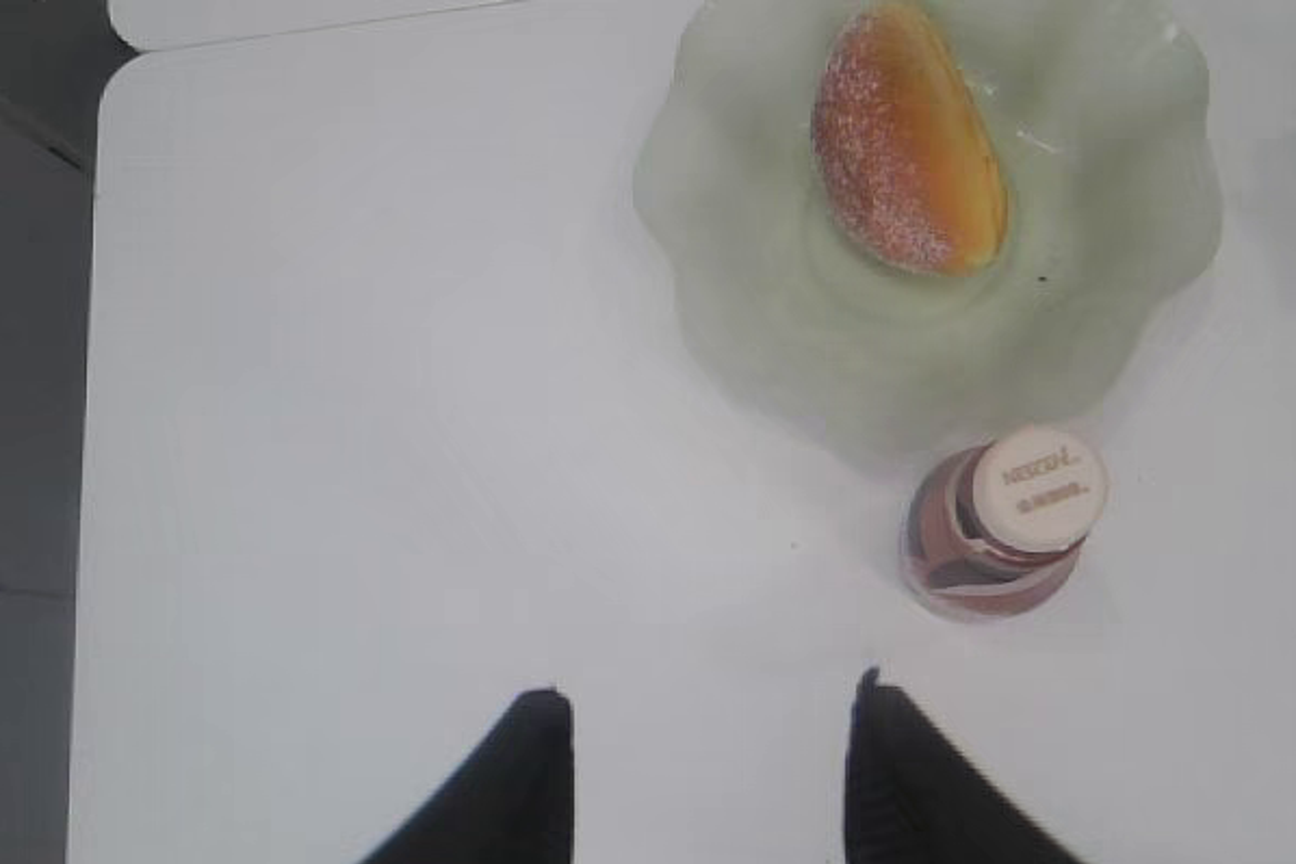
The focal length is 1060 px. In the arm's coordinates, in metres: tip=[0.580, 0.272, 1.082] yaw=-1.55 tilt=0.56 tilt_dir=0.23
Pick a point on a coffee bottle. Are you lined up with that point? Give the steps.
Coffee bottle: at (1004, 525)
Where the gripper would land: (797, 704)
Gap right in the picture ≈ 0.058 m
Gap up in the picture ≈ 0.049 m
Picture right, in the arm's axes = (cos(yaw), sin(yaw)) = (cos(-1.55), sin(-1.55)) = (0.021, -1.000)
Picture up, in the arm's axes = (-sin(yaw), cos(yaw)) = (1.000, 0.021)
Move = gap right · picture right + gap up · picture up = 0.058 · (0.021, -1.000) + 0.049 · (1.000, 0.021) = (0.050, -0.057) m
New position = tip + move = (0.580, 0.272) + (0.050, -0.057) = (0.630, 0.215) m
Length of the move = √(0.050² + (-0.057)²) = 0.076 m
Lined up (within 0.02 m)? 0.076 ≥ 0.02, so no
